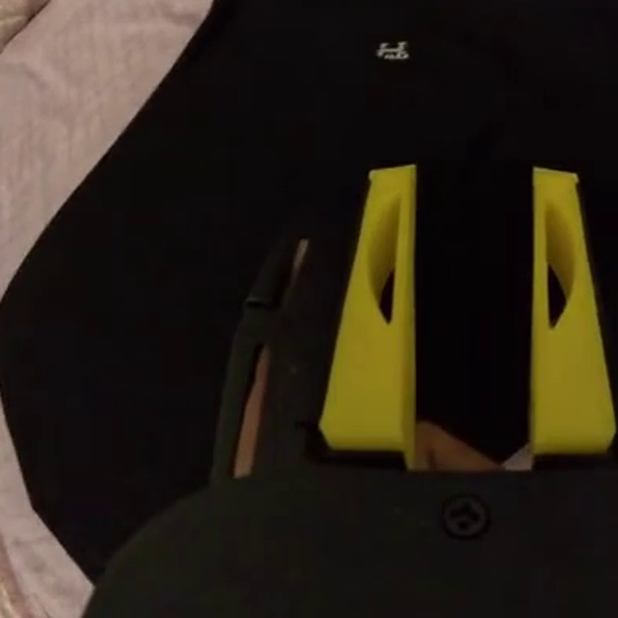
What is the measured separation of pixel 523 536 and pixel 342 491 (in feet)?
0.079

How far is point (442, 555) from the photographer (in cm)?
5.3

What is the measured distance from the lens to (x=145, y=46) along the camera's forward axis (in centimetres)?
45.3

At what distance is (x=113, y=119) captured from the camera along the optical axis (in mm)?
442

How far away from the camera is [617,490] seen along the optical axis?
1.93 inches

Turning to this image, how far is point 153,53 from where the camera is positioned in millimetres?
444

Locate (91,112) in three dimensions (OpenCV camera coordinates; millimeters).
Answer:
(-261, -195, 464)

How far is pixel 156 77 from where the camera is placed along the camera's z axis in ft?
1.419

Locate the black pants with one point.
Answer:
[529,34]

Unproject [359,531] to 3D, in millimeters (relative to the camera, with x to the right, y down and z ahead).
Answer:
(5, 30, 58)

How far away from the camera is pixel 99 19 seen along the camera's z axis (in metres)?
0.511

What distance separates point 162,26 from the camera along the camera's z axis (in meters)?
0.449
